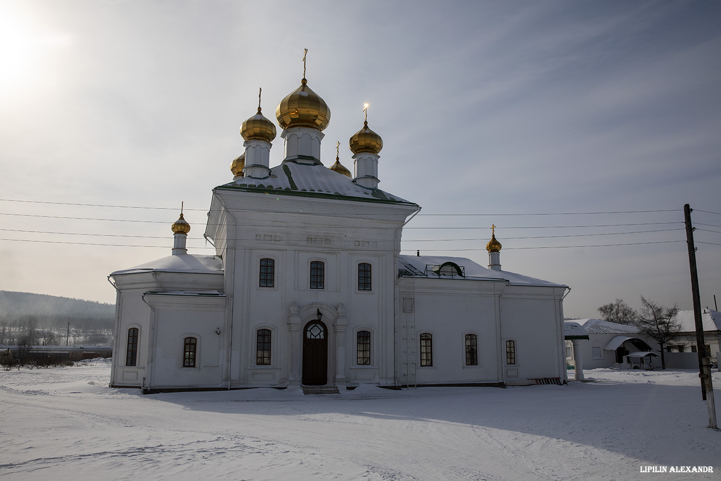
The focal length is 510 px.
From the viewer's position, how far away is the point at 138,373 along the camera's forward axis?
1773cm

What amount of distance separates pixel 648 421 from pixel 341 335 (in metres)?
10.1

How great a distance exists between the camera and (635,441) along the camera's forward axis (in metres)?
9.51

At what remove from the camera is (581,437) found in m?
9.89

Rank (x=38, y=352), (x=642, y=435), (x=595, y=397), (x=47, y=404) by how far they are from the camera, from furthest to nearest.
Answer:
(x=38, y=352), (x=595, y=397), (x=47, y=404), (x=642, y=435)

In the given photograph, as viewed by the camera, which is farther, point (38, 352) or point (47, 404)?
point (38, 352)

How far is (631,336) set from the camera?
123ft

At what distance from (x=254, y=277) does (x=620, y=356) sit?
29.8 m

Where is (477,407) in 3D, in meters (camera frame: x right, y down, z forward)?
(3.24, 4.60, 14.20)

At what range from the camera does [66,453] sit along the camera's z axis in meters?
7.53

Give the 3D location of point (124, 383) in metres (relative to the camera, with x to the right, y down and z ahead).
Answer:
(-8.23, 4.98, 17.92)

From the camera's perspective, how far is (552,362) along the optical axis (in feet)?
74.4

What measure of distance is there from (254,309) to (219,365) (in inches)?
86.5

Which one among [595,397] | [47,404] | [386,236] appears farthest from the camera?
[386,236]

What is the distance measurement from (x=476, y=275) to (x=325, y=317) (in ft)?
25.1

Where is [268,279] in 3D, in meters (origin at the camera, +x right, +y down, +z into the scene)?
(-3.31, 1.39, 18.58)

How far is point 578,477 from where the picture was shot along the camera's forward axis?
24.0ft

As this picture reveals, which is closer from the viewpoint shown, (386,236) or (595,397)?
(595,397)

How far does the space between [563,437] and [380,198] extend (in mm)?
11976

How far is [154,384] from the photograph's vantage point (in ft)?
55.5

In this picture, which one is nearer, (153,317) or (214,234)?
(153,317)

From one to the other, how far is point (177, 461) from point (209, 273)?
38.5 feet

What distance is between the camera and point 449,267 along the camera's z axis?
71.9ft
